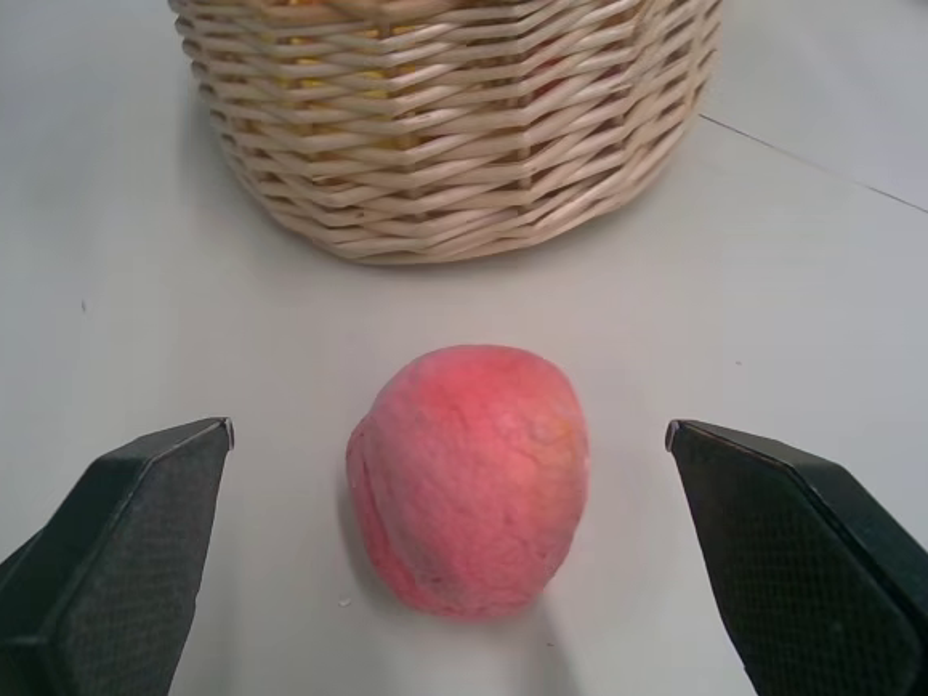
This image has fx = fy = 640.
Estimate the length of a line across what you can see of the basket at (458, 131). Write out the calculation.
Actual size ≈ 16.6 cm
Opposite edges: (218, 131), (681, 131)
Apparent size = 681 - 218 = 463 px
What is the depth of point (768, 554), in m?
0.074
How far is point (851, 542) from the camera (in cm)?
6.2
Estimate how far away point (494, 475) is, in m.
0.127
